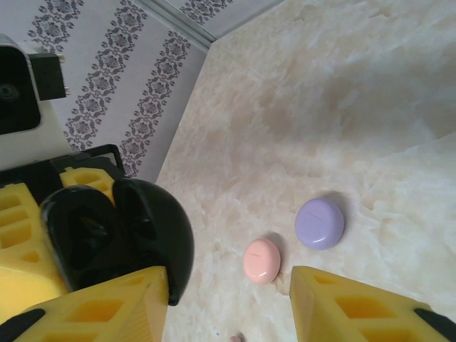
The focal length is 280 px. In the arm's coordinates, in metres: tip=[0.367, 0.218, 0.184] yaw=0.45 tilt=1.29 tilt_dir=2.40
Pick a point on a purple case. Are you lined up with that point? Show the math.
Purple case: pixel (321, 223)
Going straight down, the gripper lands at: (440, 328)
Error right in the image ≈ -0.054 m
Error up in the image ≈ 0.089 m
Image right, in the arm's axes = (cos(yaw), sin(yaw)) = (cos(0.45), sin(0.45)) = (0.900, 0.435)
Image up, in the arm's axes = (-sin(yaw), cos(yaw)) = (-0.435, 0.900)
Move = error right * image right + error up * image up = -0.054 * (0.900, 0.435) + 0.089 * (-0.435, 0.900) = (-0.087, 0.057) m
Goal = tip + move = (0.367, 0.218) + (-0.087, 0.057) = (0.280, 0.275) m
Distance to move = sqrt((-0.087)^2 + 0.057^2) = 0.104 m
Lined up (within 0.02 m)? 0.104 >= 0.02, so no
